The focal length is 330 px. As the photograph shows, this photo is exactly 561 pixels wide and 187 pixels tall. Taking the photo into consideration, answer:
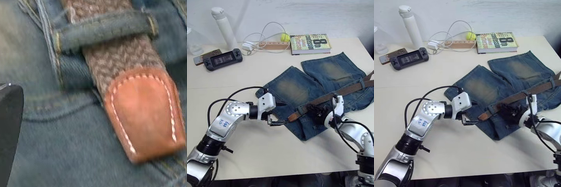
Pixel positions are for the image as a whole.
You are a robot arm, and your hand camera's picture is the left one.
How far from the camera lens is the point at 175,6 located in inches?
6.78

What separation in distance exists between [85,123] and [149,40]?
2.03 inches

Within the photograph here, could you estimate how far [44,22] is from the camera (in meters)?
0.17

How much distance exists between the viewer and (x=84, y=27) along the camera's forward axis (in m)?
0.16

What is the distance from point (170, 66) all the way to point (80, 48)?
4.5 cm

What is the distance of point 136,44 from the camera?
154mm

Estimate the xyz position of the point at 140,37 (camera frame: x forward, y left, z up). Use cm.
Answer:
(15.6, -2.2, 2.7)

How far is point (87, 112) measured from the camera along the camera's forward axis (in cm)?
15.2

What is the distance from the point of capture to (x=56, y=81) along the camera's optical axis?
0.535 feet

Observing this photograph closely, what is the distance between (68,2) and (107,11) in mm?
22

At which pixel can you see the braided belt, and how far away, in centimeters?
(96, 2), 16.6 centimeters

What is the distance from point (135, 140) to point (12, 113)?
5.2cm

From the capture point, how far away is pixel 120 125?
0.14m

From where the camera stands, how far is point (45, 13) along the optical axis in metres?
0.17

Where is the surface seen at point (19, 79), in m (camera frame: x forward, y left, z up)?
(0.171, 0.038, 0.007)
